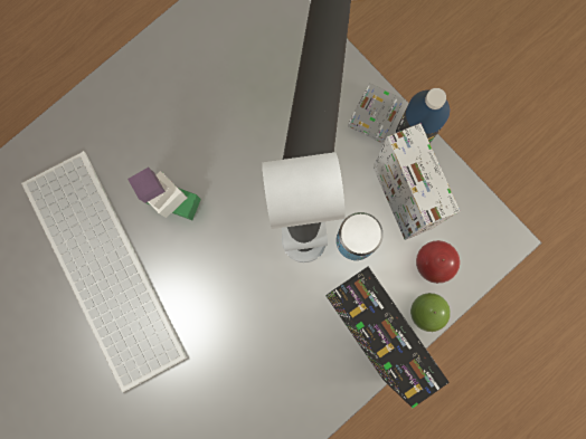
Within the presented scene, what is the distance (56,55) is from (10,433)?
1506 mm

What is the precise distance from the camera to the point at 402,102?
1.110m

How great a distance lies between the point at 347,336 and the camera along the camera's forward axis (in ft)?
3.533

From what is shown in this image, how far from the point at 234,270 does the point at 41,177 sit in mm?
400

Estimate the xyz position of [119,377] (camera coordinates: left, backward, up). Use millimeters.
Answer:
(311, -1063, -282)

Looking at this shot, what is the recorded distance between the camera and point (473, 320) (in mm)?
1987

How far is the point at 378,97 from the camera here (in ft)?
3.648

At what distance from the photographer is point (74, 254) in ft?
3.590

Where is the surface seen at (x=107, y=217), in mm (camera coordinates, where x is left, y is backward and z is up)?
(341, -1103, 4)

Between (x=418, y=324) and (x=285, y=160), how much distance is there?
59.3cm

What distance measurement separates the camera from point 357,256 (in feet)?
3.294

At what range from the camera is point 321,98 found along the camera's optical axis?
0.587 metres

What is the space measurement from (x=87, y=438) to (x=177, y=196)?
0.467 meters

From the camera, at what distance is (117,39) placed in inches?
85.19

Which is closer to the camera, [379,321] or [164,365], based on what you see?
[379,321]

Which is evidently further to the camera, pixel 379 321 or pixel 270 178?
pixel 379 321

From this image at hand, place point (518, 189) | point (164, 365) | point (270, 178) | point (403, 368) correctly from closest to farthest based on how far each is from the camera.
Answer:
point (270, 178), point (403, 368), point (164, 365), point (518, 189)
